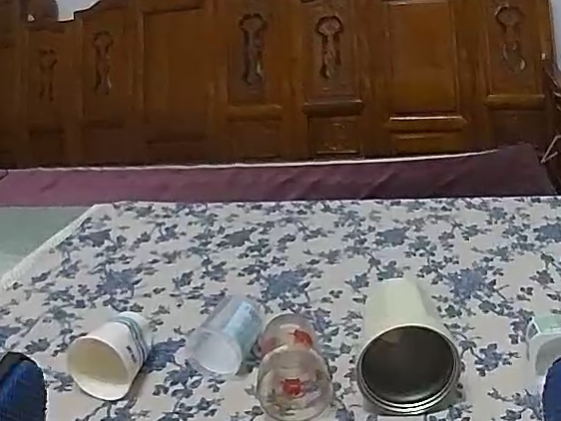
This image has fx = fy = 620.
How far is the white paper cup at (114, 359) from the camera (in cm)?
58.4
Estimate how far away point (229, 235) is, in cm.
93.9
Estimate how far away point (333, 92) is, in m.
1.650
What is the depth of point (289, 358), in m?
0.528
